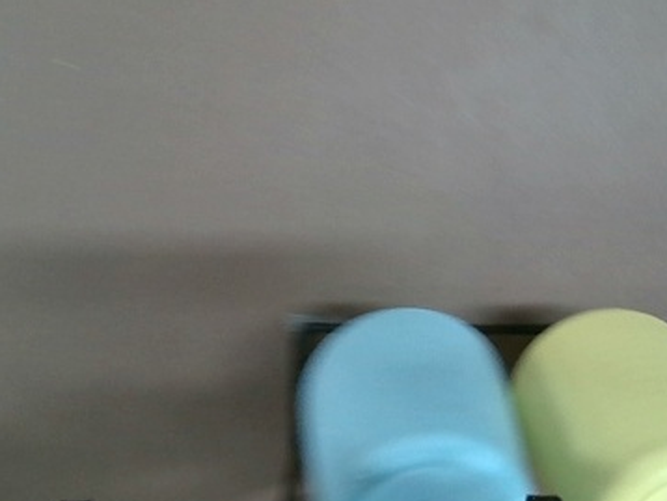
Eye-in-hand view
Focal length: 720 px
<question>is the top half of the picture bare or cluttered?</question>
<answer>bare, just plain surface</answer>
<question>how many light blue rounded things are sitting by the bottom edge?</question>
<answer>just one</answer>
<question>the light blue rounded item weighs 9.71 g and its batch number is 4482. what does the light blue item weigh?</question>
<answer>9.71 g</answer>
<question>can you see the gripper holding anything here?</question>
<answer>no, the gripper's fingers aren't visible, so i can't see it holding anything.</answer>
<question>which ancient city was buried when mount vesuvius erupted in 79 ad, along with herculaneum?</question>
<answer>pompeii</answer>
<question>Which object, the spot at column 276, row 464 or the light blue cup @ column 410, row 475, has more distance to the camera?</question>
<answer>The spot at column 276, row 464.</answer>
